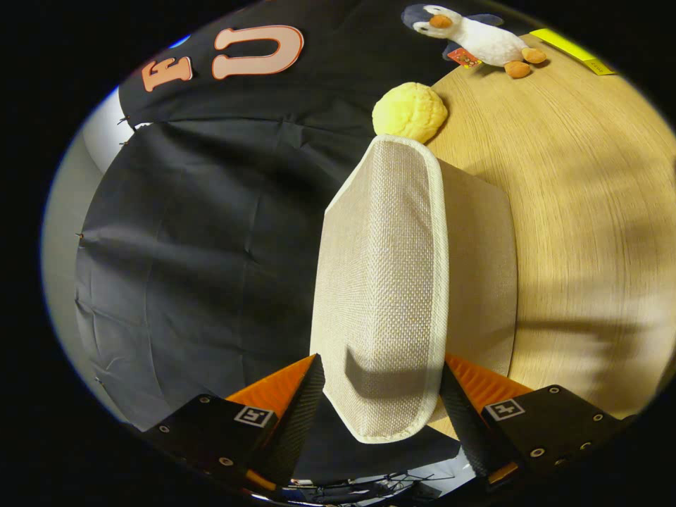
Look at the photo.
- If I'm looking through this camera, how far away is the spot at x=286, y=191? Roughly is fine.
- 81 centimetres.
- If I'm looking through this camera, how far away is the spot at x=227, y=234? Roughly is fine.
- 73 centimetres.
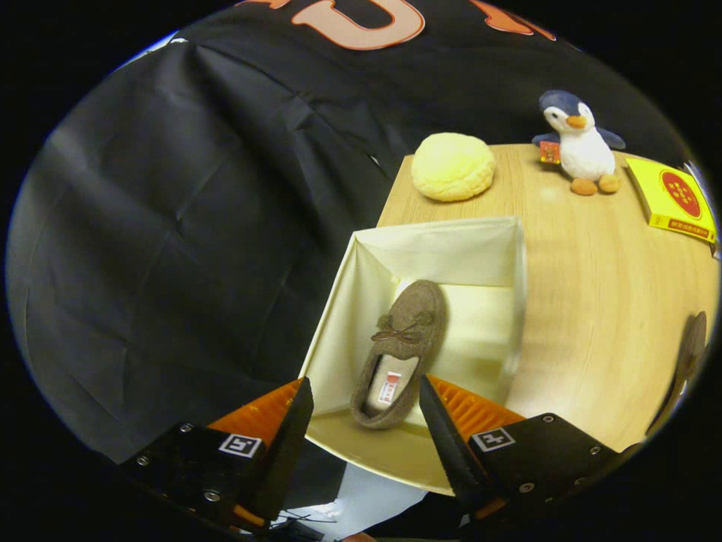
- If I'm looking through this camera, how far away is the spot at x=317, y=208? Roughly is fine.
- 80 centimetres.
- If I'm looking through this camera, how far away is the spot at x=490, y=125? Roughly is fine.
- 50 centimetres.
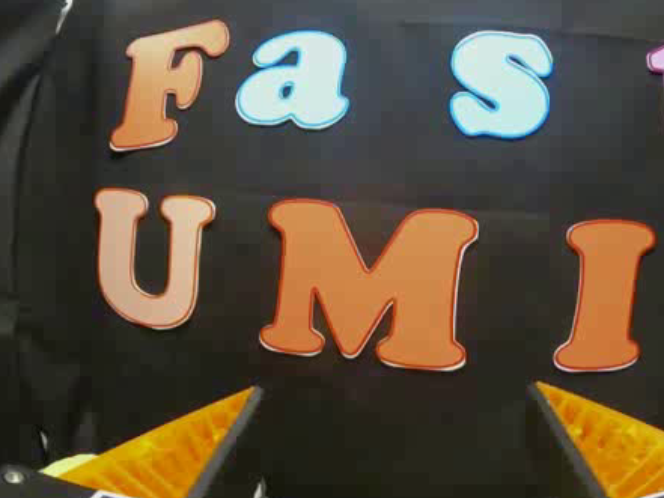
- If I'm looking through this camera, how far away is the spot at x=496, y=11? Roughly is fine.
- 91 centimetres.
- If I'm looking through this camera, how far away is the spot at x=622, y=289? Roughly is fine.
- 79 centimetres.
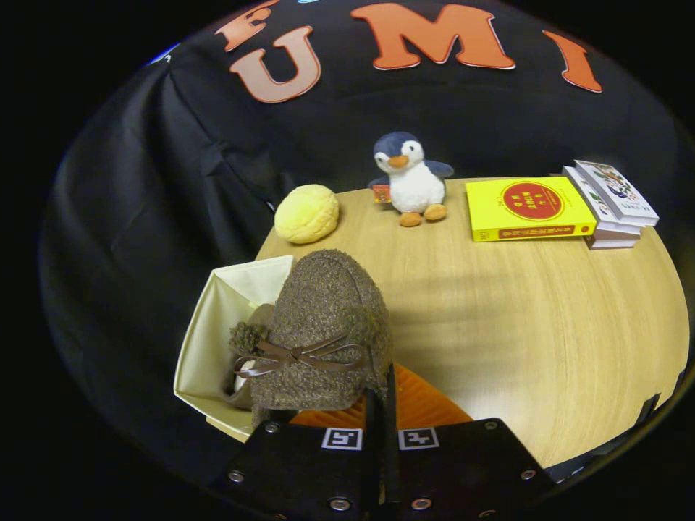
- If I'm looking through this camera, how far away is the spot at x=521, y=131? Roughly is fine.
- 42 centimetres.
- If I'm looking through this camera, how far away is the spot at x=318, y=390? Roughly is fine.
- 10 centimetres.
